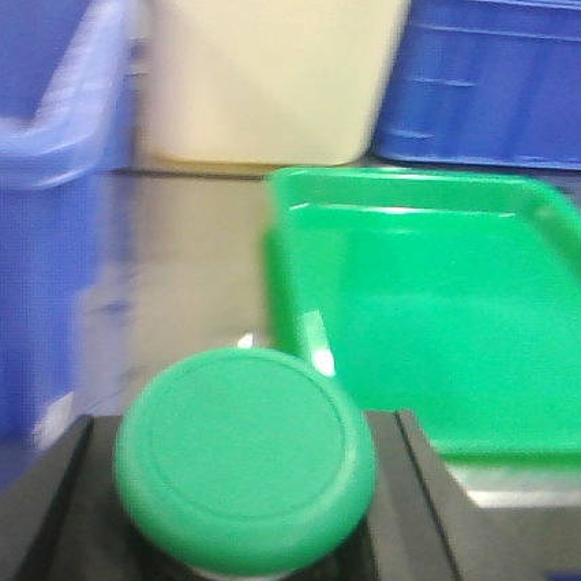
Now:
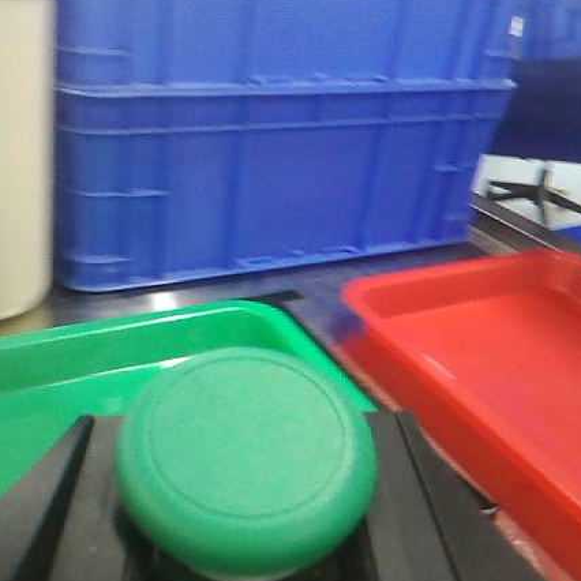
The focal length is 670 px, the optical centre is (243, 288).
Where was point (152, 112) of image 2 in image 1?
[480, 15]
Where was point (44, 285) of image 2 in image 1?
[364, 145]
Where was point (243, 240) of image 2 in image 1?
[527, 138]
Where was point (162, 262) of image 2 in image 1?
[457, 144]
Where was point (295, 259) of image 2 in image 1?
[568, 164]
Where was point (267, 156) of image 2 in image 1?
[567, 65]
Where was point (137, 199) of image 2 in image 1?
[449, 88]
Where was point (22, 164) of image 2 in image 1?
[376, 45]
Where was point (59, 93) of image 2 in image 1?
out of view
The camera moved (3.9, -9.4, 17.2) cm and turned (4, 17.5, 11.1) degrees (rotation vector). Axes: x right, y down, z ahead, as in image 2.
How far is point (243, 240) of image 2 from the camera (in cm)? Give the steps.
Match in image 1: (527, 138)
Lens distortion: small
With the camera's turn undone = (527, 138) rotated by (-4, -17.5, -11.1) degrees = (280, 167)
Shift in y = 167 - 240 = -73 px
Pixels from centre = 167 - 288 = -121 px
Depth = (focal length × move down - pixels from centre × move ahead) / shift = (670 × (-9.4) - (-121) × 17.2) / (-73) = (-6298 - (-2081.2)) / (-73) = -4216.8 / (-73) = 57.8 cm
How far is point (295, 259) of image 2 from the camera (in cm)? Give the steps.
Match in image 1: (568, 164)
Lens distortion: small
With the camera's turn undone = (568, 164) rotated by (-4, -17.5, -11.1) degrees = (319, 185)
Shift in y = 185 - 259 = -74 px
Pixels from centre = 185 - 288 = -103 px
Depth = (focal length × move down - pixels from centre × move ahead) / shift = (670 × (-9.4) - (-103) × 17.2) / (-74) = (-6298 - (-1771.6)) / (-74) = -4526.4 / (-74) = 61.2 cm
